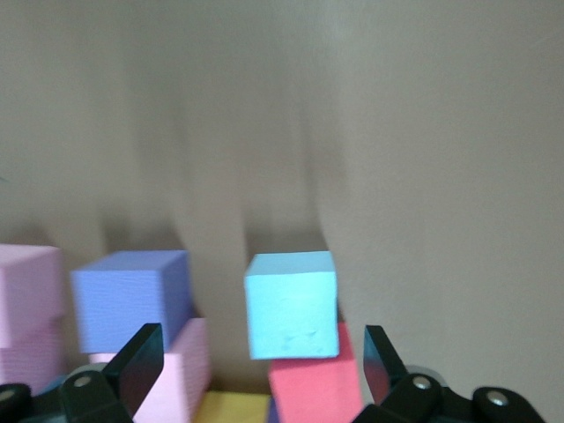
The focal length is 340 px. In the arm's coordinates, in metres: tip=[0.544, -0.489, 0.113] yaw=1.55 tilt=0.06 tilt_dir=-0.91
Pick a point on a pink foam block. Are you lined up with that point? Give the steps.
Pink foam block: at (314, 389)
Going straight down, the gripper lands at: (274, 296)
Offset right in the image ~ 0.025 m
Offset up in the image ~ -0.065 m
Image right, in the arm's axes = (cos(yaw), sin(yaw)) = (cos(1.55), sin(1.55)) = (0.021, 1.000)
Image up, in the arm's axes = (-sin(yaw), cos(yaw)) = (-1.000, 0.021)
Move = offset right * image right + offset up * image up = 0.025 * (0.021, 1.000) + (-0.065) * (-1.000, 0.021) = (0.066, 0.024) m
New position = tip + move = (0.544, -0.489) + (0.066, 0.024) = (0.610, -0.465) m
Distance to move = sqrt(0.066**2 + 0.024**2) = 0.070 m
Lined up (within 0.02 m)? 0.070 >= 0.02, so no
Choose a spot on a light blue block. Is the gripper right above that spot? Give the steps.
Light blue block: at (291, 286)
Going straight down, the gripper lands at: (274, 296)
Offset right in the image ~ 0.011 m
Offset up in the image ~ 0.007 m
Image right, in the arm's axes = (cos(yaw), sin(yaw)) = (cos(1.55), sin(1.55)) = (0.021, 1.000)
Image up, in the arm's axes = (-sin(yaw), cos(yaw)) = (-1.000, 0.021)
Move = offset right * image right + offset up * image up = 0.011 * (0.021, 1.000) + 0.007 * (-1.000, 0.021) = (-0.007, 0.011) m
New position = tip + move = (0.544, -0.489) + (-0.007, 0.011) = (0.537, -0.478) m
Distance to move = sqrt((-0.007)**2 + 0.011**2) = 0.013 m
Lined up (within 0.02 m)? 0.013 < 0.02, so yes
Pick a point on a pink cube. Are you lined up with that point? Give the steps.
Pink cube: at (30, 268)
Going straight down, the gripper lands at: (274, 296)
Offset right in the image ~ -0.195 m
Offset up in the image ~ 0.012 m
Image right, in the arm's axes = (cos(yaw), sin(yaw)) = (cos(1.55), sin(1.55)) = (0.021, 1.000)
Image up, in the arm's axes = (-sin(yaw), cos(yaw)) = (-1.000, 0.021)
Move = offset right * image right + offset up * image up = -0.195 * (0.021, 1.000) + 0.012 * (-1.000, 0.021) = (-0.016, -0.195) m
New position = tip + move = (0.544, -0.489) + (-0.016, -0.195) = (0.528, -0.684) m
Distance to move = sqrt((-0.016)**2 + (-0.195)**2) = 0.196 m
Lined up (within 0.02 m)? 0.196 >= 0.02, so no
